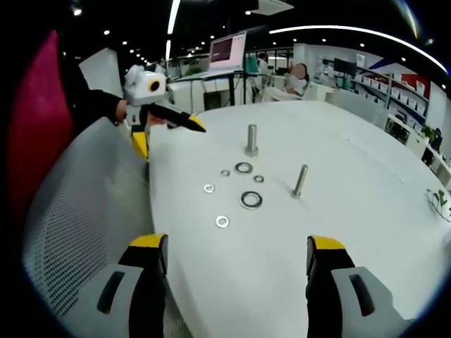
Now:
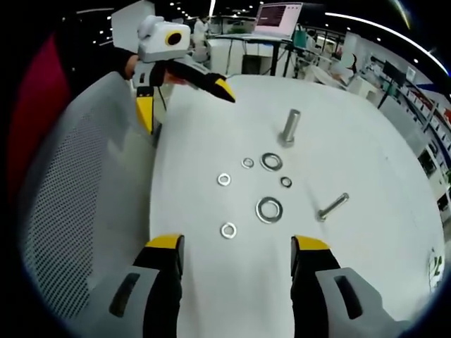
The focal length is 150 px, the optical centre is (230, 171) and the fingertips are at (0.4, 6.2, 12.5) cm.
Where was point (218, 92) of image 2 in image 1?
[192, 126]
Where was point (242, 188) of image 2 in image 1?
[224, 191]
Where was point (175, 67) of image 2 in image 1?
[156, 110]
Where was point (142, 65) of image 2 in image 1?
[132, 108]
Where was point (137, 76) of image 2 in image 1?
[129, 116]
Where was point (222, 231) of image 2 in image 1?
[217, 223]
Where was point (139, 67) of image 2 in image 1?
[130, 110]
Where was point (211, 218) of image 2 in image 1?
[205, 217]
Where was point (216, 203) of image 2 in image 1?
[207, 205]
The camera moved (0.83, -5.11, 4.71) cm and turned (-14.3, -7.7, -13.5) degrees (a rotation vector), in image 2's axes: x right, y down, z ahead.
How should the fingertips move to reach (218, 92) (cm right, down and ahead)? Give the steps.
In image 1: (192, 126)
Lens distortion: too large to triangulate
Estimated depth ~ 22.3 cm
Right of the camera ~ -2.1 cm
Down from the camera ~ -13.0 cm
Offset = (right, down, depth) - fingertips = (-2.1, -13.0, 22.3) - (0.4, 6.2, 12.5) = (-2.5, -19.2, 9.8) cm
Between the fingers? no
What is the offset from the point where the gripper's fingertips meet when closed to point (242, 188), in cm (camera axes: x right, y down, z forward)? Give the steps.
In image 1: (224, 191)
Lens distortion: small
Without the rotation = (224, 191) rotated by (14.3, 7.7, 13.5) degrees = (244, 154)
Parallax in y = 154 - 188 = -34 px
Pixels from centre = 154 - 171 = -17 px
Depth = (focal length * move down - pixels from centre * move ahead) / parallax = (150 * (-5.11) - (-17) * 4.71) / (-34) = (-766.5 - (-80.07)) / (-34) = -686.43 / (-34) = 20.2 cm
Right of the camera = (x - centre x) * depth / focal length = (242 - 230) * 20.2 / 150 = 1.6 cm
Down from the camera = (y - centre y) * depth / focal length = (188 - 171) * 20.2 / 150 = 2.3 cm
Offset = (right, down, depth) - fingertips = (1.6, 2.3, 20.2) - (0.4, 6.2, 12.5) = (1.2, -3.9, 7.7) cm
Between the fingers? no
